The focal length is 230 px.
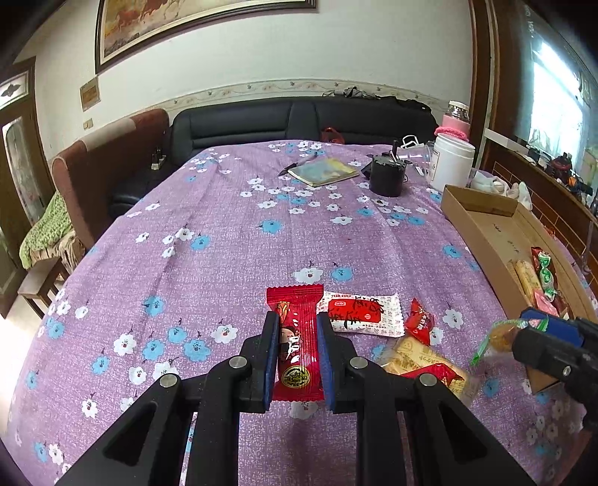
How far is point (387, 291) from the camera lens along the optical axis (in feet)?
0.654

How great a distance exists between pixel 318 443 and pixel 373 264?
0.563ft

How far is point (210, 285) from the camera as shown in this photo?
8.22 inches

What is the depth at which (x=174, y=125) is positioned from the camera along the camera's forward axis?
121.7 centimetres

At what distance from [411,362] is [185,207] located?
34.3 cm

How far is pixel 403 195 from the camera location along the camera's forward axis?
346 mm

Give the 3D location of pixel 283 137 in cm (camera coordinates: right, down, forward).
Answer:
(-6.9, -72.4, 124.3)

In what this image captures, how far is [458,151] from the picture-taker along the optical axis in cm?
30.1

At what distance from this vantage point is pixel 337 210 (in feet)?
1.004

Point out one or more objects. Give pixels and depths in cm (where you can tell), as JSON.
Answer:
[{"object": "purple floral tablecloth", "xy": [232, 239], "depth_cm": 25.6}, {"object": "clear-wrapped cake", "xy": [422, 361]}, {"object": "red snack packet", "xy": [297, 322], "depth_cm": 11.7}, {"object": "small red candy", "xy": [421, 325], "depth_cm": 15.3}, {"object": "white-and-red sachet", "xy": [361, 313], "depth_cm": 16.9}]

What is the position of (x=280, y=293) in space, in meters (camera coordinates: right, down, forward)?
(-0.009, 0.021, 0.132)

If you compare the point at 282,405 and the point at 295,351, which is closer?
the point at 295,351

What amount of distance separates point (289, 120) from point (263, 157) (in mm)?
935

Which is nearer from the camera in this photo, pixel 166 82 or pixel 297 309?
pixel 297 309

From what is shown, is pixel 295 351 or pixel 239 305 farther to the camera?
pixel 239 305

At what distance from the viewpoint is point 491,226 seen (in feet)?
0.875

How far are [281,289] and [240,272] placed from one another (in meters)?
0.099

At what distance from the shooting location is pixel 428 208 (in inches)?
12.19
